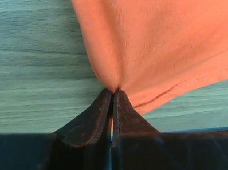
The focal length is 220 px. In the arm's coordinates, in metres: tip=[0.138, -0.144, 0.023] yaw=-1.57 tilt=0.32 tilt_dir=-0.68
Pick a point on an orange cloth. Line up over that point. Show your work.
Orange cloth: pixel (184, 9)
Where the gripper would land: (111, 86)
Gap right in the image: about 0.048 m
Gap up in the image: about 0.049 m
Image right, in the arm's axes = (cos(yaw), sin(yaw)) = (cos(-1.57), sin(-1.57)) = (0.001, -1.000)
Image up, in the arm's axes = (-sin(yaw), cos(yaw)) = (1.000, 0.001)
Move = gap right * image right + gap up * image up = 0.048 * (0.001, -1.000) + 0.049 * (1.000, 0.001) = (0.049, -0.048) m
Goal = tip + move = (0.138, -0.144) + (0.049, -0.048) = (0.187, -0.192) m
Length of the move = sqrt(0.049^2 + (-0.048)^2) = 0.069 m
Lined up before moving (within 0.02 m)? 0.069 >= 0.02, so no
